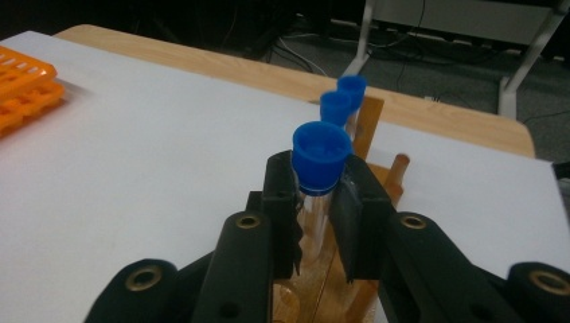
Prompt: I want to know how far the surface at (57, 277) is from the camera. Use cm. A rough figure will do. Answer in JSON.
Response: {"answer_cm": 21}

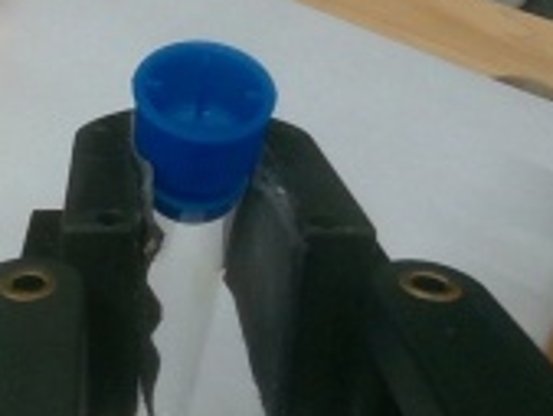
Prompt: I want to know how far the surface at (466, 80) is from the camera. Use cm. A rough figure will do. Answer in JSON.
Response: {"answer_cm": 38}

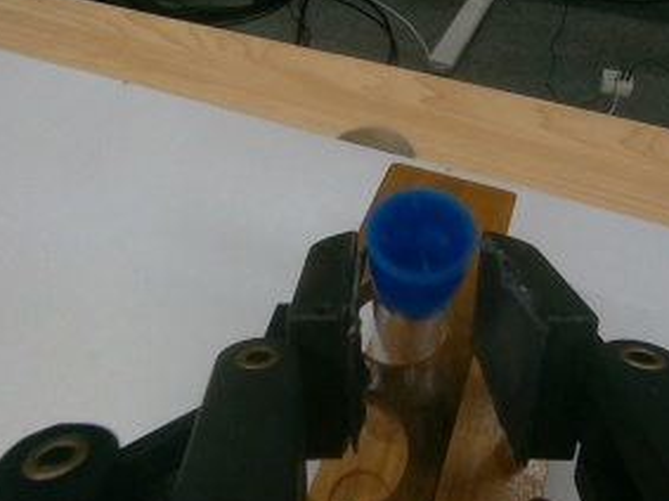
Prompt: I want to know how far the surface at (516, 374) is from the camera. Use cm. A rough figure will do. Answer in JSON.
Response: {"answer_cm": 8}

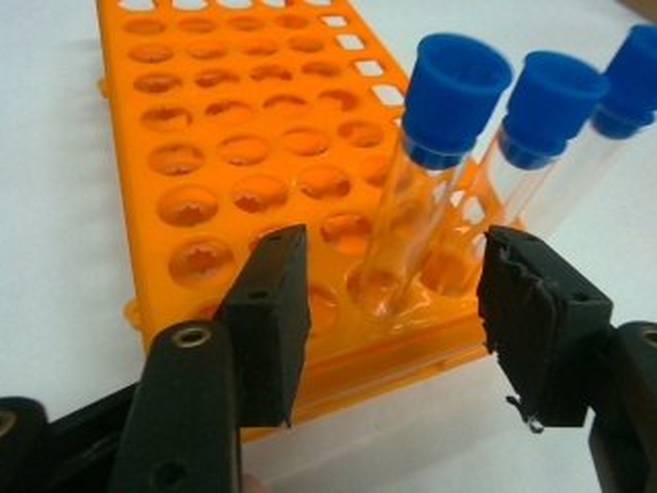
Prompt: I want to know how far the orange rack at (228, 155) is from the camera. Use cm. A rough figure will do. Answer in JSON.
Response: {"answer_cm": 16}

